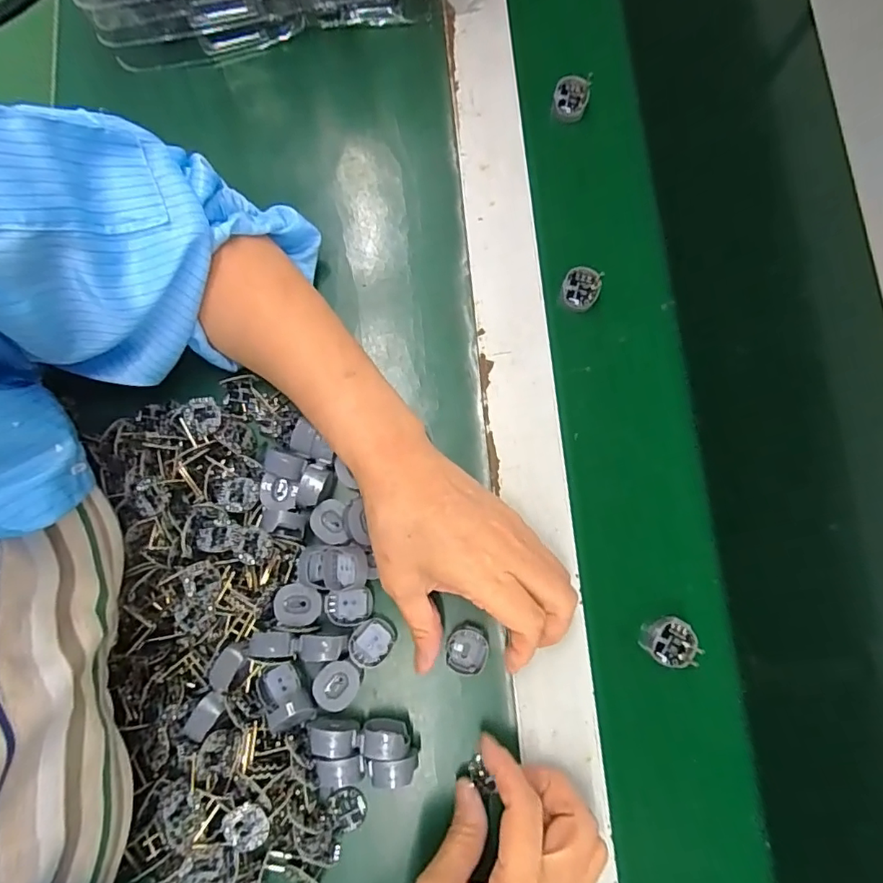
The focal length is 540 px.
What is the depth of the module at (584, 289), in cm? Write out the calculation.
Endpoints: (581, 265), (581, 313)
True span ≈ 3.3 cm
Span in the image = 313 - 265 = 48 px
Depth = focal length × true span / span in the image = 540 × 3.3 / 48 = 37.1 cm
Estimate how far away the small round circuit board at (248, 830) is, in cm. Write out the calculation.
Endpoints: (225, 842), (267, 815)
True span ≈ 2.7 cm
Span in the image = √((267 - 225)² + (842 - 815)²) = 50 px
Depth = focal length × true span / span in the image = 540 × 2.7 / 50 = 29.2 cm
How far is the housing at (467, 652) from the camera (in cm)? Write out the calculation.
Endpoints: (467, 623), (467, 675)
True span ≈ 3.2 cm
Span in the image = 675 - 623 = 52 px
Depth = focal length × true span / span in the image = 540 × 3.2 / 52 = 33.2 cm
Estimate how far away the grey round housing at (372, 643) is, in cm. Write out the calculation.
Endpoints: (372, 617), (372, 668)
True span ≈ 3.1 cm
Span in the image = 668 - 617 = 51 px
Depth = focal length × true span / span in the image = 540 × 3.1 / 51 = 32.8 cm
